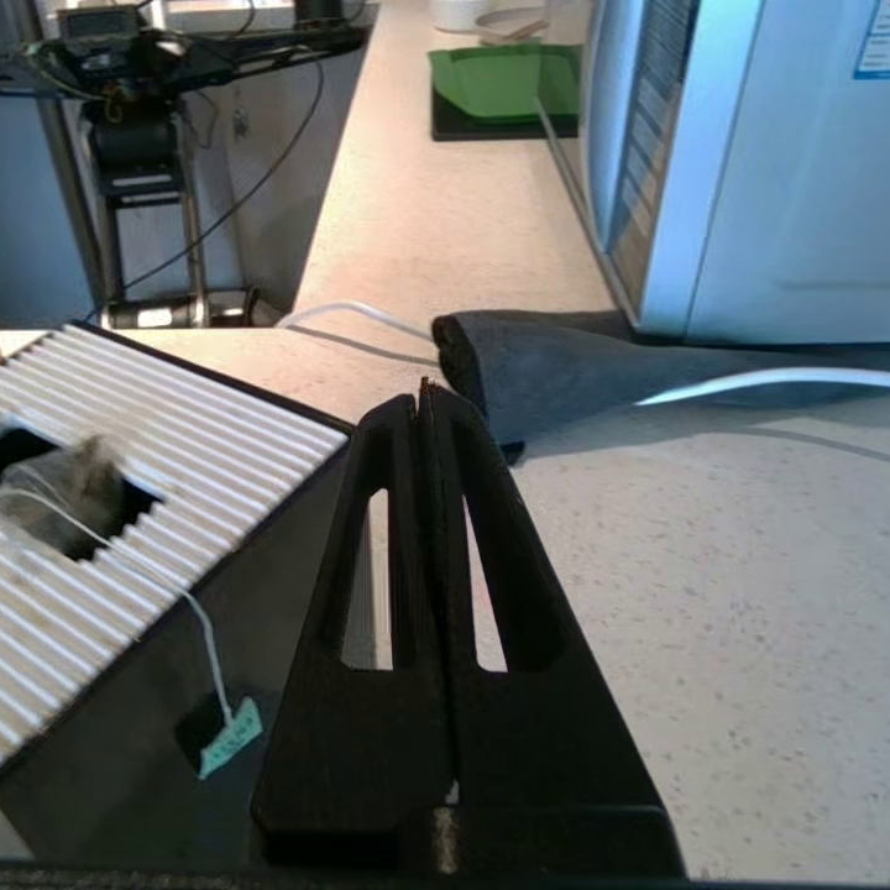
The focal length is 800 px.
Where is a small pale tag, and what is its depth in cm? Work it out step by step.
Location: (244, 731)
Edge pixels: (200, 779), (257, 710)
Size in pixels = sqrt((257 - 200)^2 + (779 - 710)^2) = 89 px
Actual size ≈ 2.5 cm
Depth = focal length * actual size / size in pixels = 800 * 2.5 / 89 = 22.5 cm
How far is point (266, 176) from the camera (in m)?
1.50
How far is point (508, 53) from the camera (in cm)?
104.1
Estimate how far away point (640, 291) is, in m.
0.50
